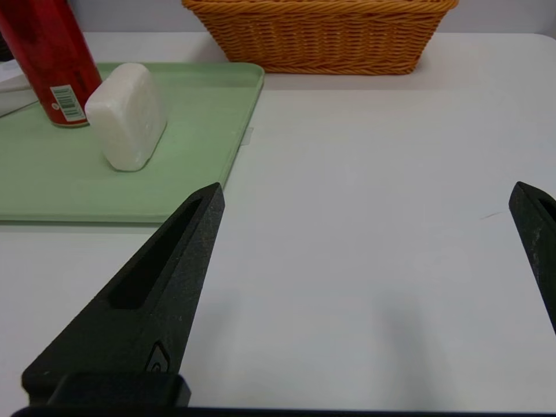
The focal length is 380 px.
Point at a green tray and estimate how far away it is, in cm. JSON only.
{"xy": [37, 175], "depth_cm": 30.2}
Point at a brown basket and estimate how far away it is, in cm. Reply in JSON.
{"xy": [305, 36], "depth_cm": 41.1}
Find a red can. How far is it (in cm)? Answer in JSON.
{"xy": [37, 25], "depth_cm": 29.7}
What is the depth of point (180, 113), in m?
0.38
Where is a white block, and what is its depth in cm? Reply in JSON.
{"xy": [125, 109], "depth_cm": 28.0}
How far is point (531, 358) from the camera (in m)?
0.19
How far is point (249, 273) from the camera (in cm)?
23.0
